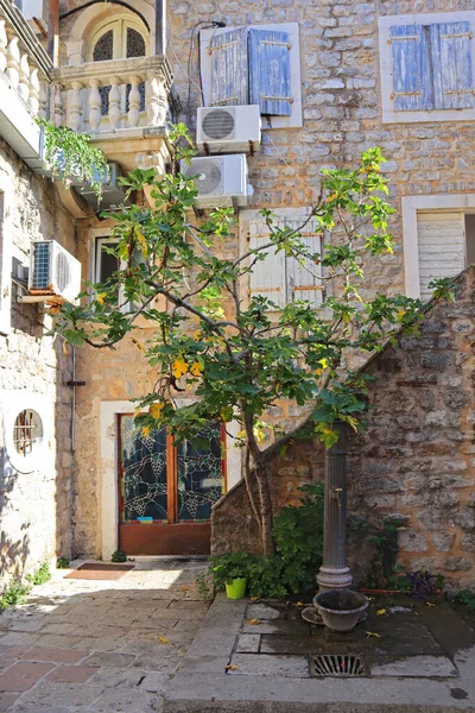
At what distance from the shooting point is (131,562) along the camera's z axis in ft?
23.1

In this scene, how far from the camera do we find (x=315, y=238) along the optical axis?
739 cm

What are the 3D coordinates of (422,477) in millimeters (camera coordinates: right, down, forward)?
(1585, 1034, 5176)

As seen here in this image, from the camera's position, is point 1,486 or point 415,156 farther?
point 415,156

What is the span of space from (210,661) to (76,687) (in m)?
0.85

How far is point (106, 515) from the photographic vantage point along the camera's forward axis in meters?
7.23

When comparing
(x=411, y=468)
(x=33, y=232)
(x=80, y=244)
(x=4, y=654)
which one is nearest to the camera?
(x=4, y=654)

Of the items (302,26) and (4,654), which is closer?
(4,654)

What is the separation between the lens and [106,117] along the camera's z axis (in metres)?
7.05

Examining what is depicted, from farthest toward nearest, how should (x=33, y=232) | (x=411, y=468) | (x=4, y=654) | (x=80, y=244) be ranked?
(x=80, y=244) → (x=33, y=232) → (x=411, y=468) → (x=4, y=654)

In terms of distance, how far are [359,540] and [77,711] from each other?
2581mm

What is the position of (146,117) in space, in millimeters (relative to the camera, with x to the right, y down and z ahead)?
(-1036, -2729, 6879)

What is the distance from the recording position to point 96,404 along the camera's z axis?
7422 mm

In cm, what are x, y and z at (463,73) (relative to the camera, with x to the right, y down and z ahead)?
(281, -351, 748)

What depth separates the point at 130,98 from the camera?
6895 mm

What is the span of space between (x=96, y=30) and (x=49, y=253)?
375cm

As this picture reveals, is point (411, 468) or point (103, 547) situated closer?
point (411, 468)

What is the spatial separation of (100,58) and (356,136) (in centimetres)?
352

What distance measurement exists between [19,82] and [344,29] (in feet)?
13.6

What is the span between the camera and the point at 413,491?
203 inches

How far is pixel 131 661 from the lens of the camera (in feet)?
13.6

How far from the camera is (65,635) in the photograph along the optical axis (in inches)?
185

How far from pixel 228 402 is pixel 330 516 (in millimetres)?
1191
